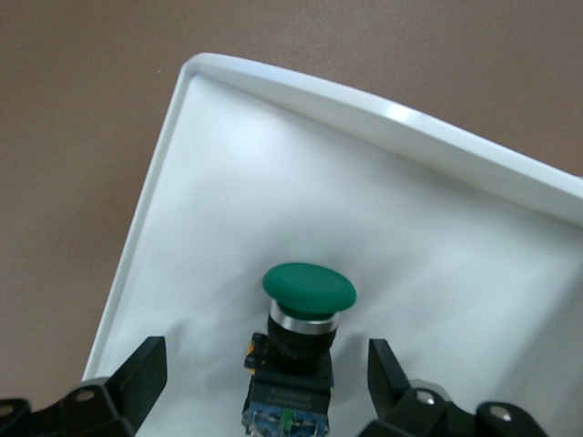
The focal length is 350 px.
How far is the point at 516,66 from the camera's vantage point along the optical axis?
0.725 ft

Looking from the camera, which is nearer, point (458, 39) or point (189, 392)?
point (189, 392)

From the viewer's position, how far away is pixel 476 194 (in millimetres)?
163

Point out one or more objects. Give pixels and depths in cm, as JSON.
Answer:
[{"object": "green-capped button", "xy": [308, 289], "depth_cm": 14.4}]

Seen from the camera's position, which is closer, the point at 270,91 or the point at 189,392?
the point at 270,91

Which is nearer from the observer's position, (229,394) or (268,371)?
(268,371)

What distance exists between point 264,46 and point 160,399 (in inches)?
8.38

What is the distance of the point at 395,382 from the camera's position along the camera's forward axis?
0.115 metres

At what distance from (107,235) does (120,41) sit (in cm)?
12.8

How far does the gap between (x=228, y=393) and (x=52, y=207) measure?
175 mm

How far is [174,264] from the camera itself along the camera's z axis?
0.162 m

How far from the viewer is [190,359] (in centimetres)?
17.7

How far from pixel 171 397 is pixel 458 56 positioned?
0.261m

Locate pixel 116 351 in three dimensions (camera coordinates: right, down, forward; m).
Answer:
(-0.088, 0.065, 0.173)

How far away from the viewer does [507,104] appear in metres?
0.225

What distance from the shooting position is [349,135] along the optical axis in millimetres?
153

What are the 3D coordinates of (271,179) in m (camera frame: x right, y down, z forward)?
(-0.010, -0.018, 0.156)

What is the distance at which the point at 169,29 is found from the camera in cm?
22.0
